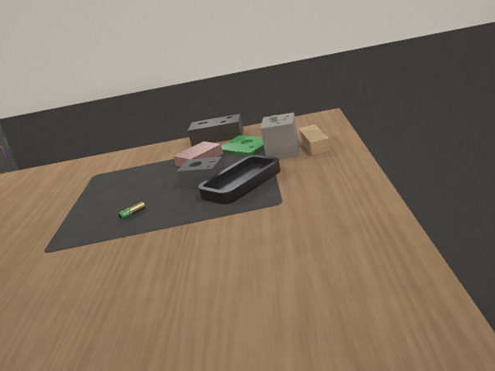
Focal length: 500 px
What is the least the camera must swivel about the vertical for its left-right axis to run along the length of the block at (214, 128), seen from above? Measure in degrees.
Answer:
3°
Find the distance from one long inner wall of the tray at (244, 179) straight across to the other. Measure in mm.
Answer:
71 millimetres
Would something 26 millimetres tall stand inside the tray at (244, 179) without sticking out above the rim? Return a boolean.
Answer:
false
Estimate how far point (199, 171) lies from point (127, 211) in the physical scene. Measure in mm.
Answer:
158 millimetres
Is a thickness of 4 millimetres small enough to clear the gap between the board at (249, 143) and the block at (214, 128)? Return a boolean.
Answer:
true
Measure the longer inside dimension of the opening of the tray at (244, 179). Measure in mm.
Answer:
149 millimetres
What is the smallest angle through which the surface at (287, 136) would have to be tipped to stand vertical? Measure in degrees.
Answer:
0°
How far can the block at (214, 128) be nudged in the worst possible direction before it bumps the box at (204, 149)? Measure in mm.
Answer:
59 millimetres
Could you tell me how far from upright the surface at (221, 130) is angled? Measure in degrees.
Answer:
0°
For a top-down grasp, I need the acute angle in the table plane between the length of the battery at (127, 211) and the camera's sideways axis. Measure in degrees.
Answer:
41°
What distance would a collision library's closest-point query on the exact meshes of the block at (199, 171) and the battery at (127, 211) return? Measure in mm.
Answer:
90 millimetres
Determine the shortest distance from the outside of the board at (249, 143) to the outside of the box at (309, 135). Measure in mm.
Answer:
64 millimetres
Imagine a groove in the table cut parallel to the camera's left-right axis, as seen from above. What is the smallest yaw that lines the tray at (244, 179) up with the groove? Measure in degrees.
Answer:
48°
